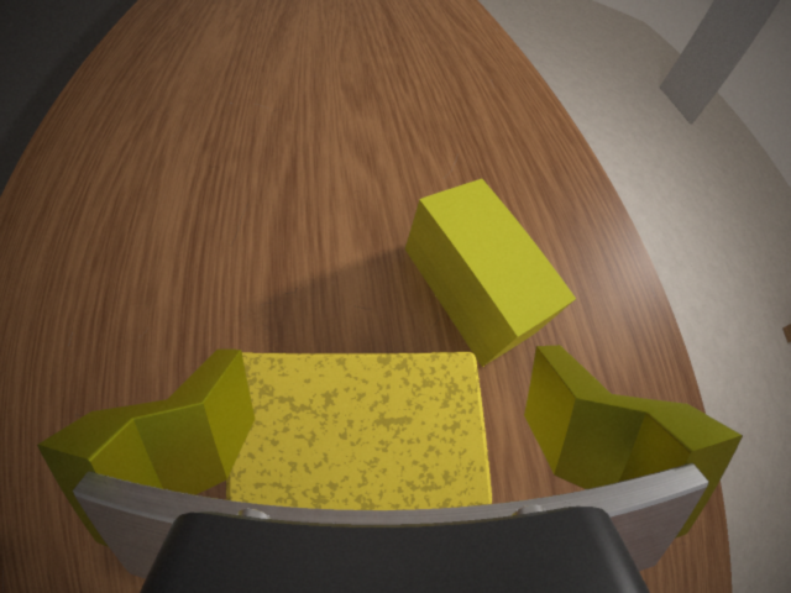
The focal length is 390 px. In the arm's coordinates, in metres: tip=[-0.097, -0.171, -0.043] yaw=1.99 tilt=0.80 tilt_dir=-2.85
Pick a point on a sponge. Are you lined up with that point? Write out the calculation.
Sponge: pixel (363, 433)
Going straight down, the gripper lands at: (373, 416)
Error right in the picture ≈ -0.003 m
Error up in the picture ≈ -0.006 m
Picture right, in the arm's axes = (cos(yaw), sin(yaw)) = (cos(1.99), sin(1.99)) = (-0.407, 0.913)
Picture up, in the arm's axes = (-sin(yaw), cos(yaw)) = (-0.913, -0.407)
Move = error right · picture right + error up · picture up = -0.003 · (-0.407, 0.913) + (-0.006) · (-0.913, -0.407) = (0.007, 0.000) m
Goal = tip + move = (-0.097, -0.171) + (0.007, 0.000) = (-0.090, -0.171) m
Length of the move = √(0.007² + 0.000²) = 0.007 m
Lined up (within 0.02 m)? 0.007 < 0.02, so yes
